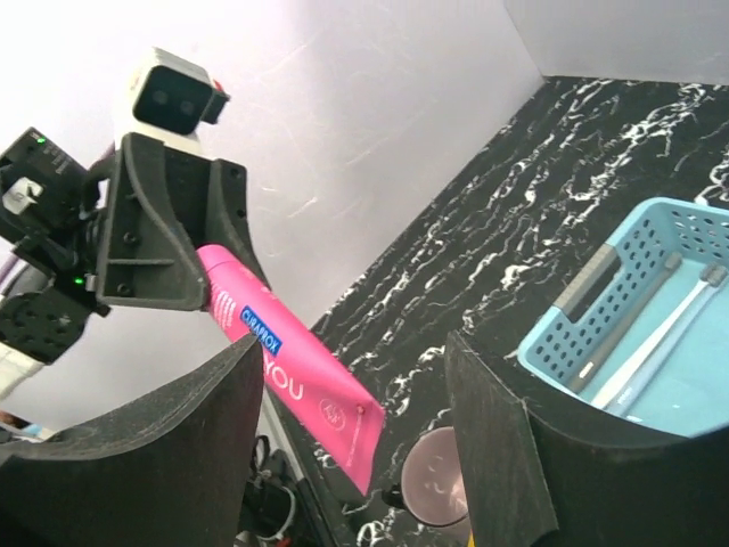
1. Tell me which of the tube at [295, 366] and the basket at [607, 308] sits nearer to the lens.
tube
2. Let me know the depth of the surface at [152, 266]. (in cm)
27
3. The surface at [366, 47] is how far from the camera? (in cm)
76
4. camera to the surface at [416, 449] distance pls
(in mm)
461
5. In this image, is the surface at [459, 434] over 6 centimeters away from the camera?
Yes.
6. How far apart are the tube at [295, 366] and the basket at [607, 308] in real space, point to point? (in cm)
40
